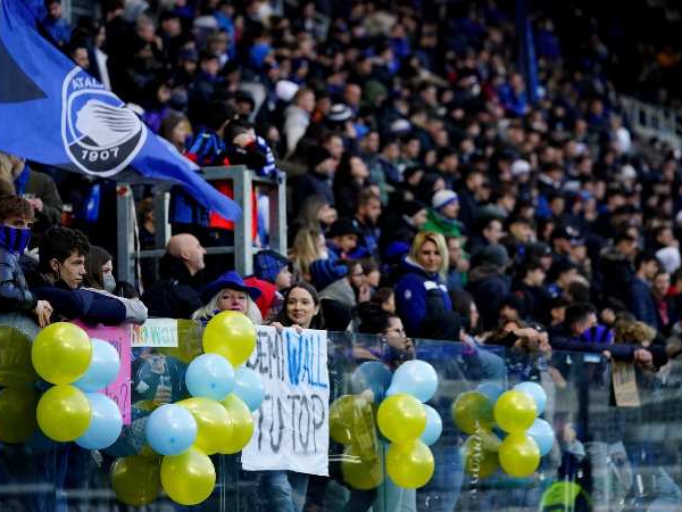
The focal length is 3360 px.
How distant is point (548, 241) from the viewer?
119 feet

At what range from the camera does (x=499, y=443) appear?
71.2ft

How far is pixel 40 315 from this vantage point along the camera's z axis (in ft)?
48.1

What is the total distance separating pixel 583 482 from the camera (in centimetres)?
2326

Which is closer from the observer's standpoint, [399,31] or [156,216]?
[156,216]

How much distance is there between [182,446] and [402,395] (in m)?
4.07

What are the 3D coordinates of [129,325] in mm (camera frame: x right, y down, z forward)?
(-991, 327, 15695)

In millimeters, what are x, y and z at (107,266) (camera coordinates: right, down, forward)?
(-1188, 55, 17081)

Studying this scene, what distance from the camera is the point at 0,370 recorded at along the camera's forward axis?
14.4 meters

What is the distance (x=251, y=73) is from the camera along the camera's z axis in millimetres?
34277

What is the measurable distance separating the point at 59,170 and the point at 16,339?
10742mm

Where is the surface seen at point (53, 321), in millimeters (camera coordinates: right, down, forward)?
(-1278, 291, 14950)

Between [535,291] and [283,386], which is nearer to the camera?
[283,386]

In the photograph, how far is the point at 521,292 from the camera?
2879 cm

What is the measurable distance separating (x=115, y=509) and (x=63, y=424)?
1.20m

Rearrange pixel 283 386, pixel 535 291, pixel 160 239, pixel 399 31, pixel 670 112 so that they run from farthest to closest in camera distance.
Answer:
1. pixel 670 112
2. pixel 399 31
3. pixel 535 291
4. pixel 160 239
5. pixel 283 386

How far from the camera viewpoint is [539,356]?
885 inches

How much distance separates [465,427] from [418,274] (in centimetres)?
229

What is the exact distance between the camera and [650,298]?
109ft

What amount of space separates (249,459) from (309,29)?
2555cm

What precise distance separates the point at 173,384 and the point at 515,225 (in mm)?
16962

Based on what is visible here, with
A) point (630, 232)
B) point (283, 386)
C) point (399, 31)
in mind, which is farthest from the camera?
point (399, 31)

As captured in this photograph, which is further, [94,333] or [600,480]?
[600,480]
